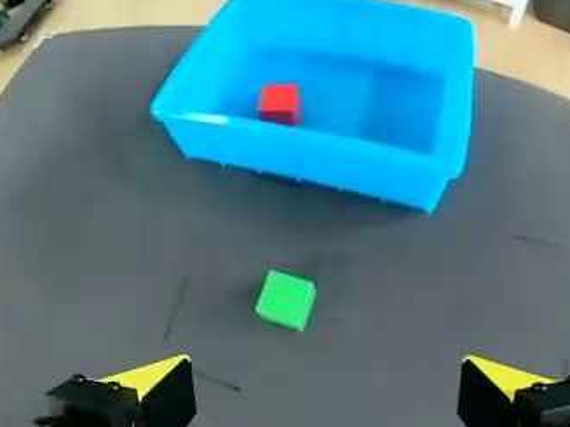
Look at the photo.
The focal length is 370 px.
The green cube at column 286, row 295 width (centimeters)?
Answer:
Just about 3.3cm.
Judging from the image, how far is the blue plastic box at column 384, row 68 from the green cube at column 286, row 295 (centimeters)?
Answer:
23.9cm or so.
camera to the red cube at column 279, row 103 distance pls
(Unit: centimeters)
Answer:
It's 28.5cm away.
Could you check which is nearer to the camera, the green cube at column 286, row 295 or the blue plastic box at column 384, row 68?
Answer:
The green cube, by the look of it.
